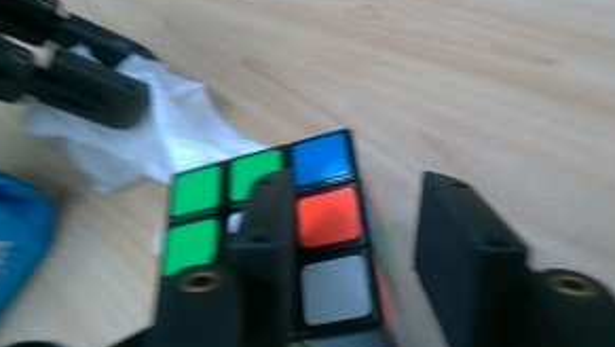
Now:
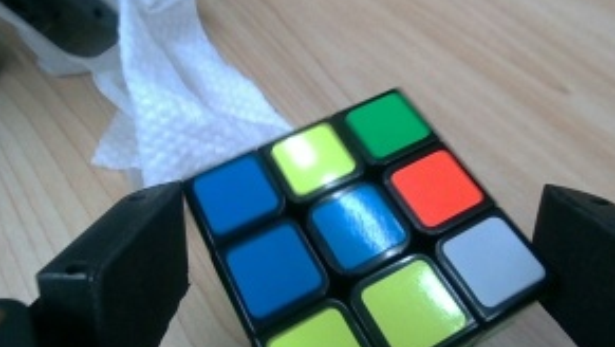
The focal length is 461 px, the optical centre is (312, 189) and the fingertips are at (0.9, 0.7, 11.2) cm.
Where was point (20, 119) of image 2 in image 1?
[92, 238]
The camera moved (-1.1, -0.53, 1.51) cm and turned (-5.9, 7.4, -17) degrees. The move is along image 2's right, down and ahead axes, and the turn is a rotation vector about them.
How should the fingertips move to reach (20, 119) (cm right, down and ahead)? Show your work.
Match in image 1: (92, 238)
Lens distortion: small
With the camera's turn undone = (92, 238) rotated by (5.9, -7.4, 17) degrees = (16, 112)
Shift in y = 112 - 119 = -7 px, too small to triangulate
Depth ≈ 18.2 cm
Right of the camera = (x - centre x) × depth / focal length = (20 - 312) × 18.2 / 461 = -11.5 cm
Down from the camera = (y - centre y) × depth / focal length = (119 - 189) × 18.2 / 461 = -2.8 cm
Offset = (right, down, depth) - fingertips = (-11.5, -2.8, 18.2) - (0.9, 0.7, 11.2) = (-12.4, -3.5, 7.0) cm
Between the fingers? no
